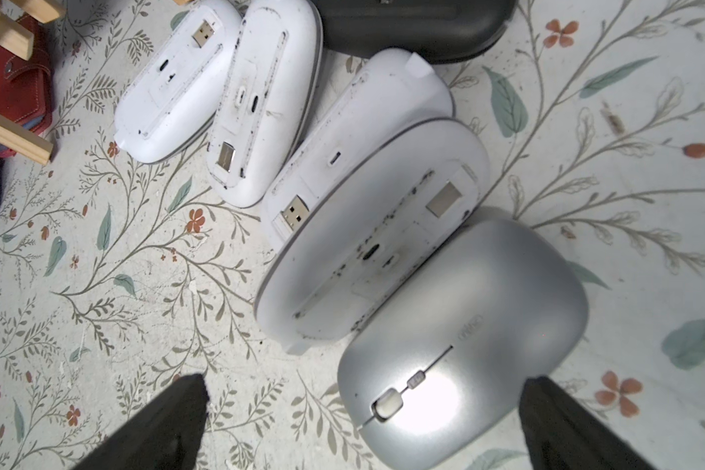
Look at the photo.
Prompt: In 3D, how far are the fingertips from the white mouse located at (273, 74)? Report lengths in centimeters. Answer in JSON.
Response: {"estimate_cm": 14.2}

